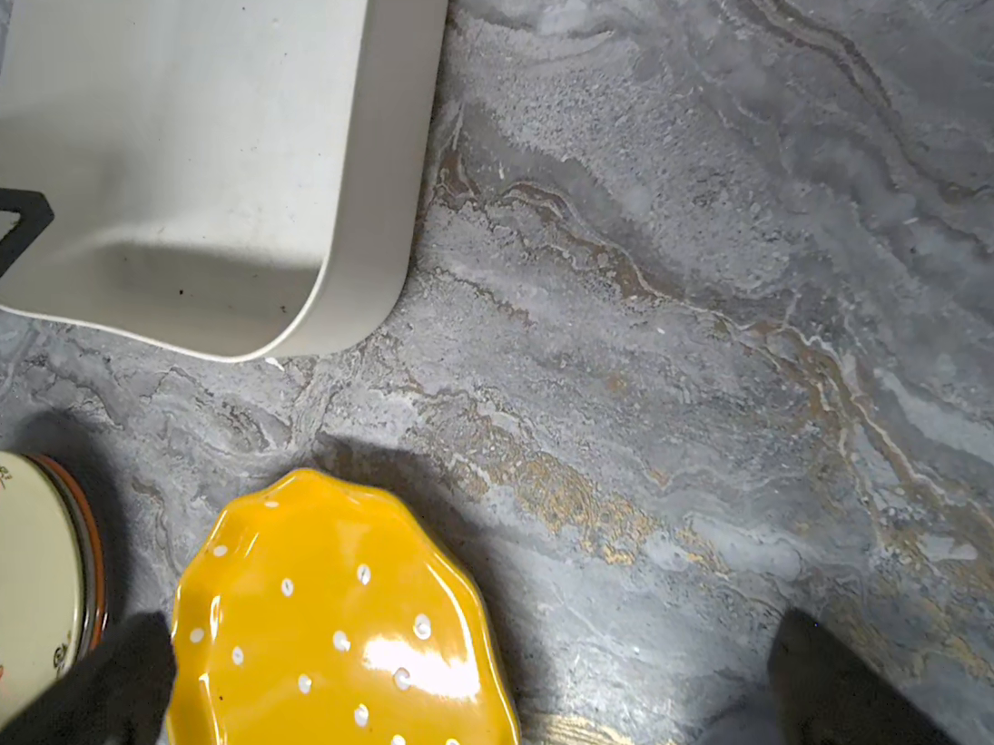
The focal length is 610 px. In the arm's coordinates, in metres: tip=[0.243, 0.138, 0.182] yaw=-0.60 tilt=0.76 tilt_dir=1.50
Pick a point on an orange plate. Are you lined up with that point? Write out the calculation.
Orange plate: pixel (339, 717)
Where the gripper would land, going straight down: (649, 499)
Offset right in the picture ~ -0.146 m
Offset up in the picture ~ -0.099 m
Picture right, in the arm's axes = (cos(yaw), sin(yaw)) = (cos(-0.60), sin(-0.60)) = (0.825, -0.565)
Picture up, in the arm's axes = (-sin(yaw), cos(yaw)) = (0.565, 0.825)
Move = offset right * picture right + offset up * picture up = -0.146 * (0.825, -0.565) + (-0.099) * (0.565, 0.825) = (-0.176, 0.001) m
New position = tip + move = (0.243, 0.138) + (-0.176, 0.001) = (0.067, 0.139) m
Distance to move = sqrt((-0.176)**2 + 0.001**2) = 0.176 m
Lined up (within 0.02 m)? 0.176 >= 0.02, so no
